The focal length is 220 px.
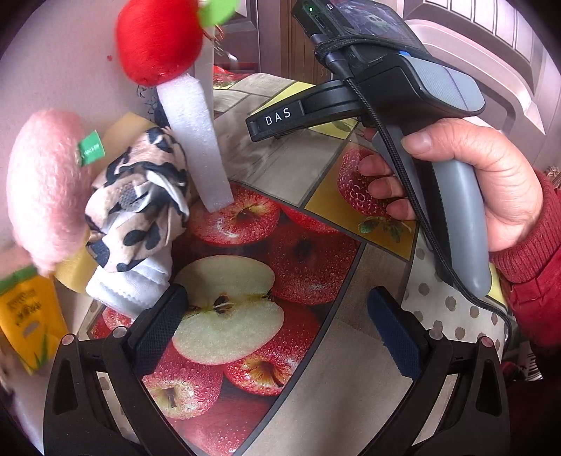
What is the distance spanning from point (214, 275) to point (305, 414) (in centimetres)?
9.0

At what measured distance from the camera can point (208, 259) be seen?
123mm

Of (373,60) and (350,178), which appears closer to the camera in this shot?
(373,60)

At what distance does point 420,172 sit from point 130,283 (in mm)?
159

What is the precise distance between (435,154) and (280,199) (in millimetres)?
104

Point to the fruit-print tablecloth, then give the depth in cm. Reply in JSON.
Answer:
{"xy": [316, 351], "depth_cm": 9.4}

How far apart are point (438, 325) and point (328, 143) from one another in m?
0.175

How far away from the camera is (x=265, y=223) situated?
5.46 inches

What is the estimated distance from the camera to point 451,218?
8.7 cm

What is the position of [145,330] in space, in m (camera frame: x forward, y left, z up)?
(0.066, 0.051, -0.039)

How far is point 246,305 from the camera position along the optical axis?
0.354 feet

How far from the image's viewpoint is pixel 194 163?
0.108 metres

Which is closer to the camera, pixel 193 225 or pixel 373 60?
pixel 373 60

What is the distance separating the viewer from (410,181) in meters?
0.104

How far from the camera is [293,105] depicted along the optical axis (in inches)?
4.52

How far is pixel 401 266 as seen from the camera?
119 mm

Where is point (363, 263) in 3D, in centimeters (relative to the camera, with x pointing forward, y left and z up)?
(12.2, -5.1, -2.0)
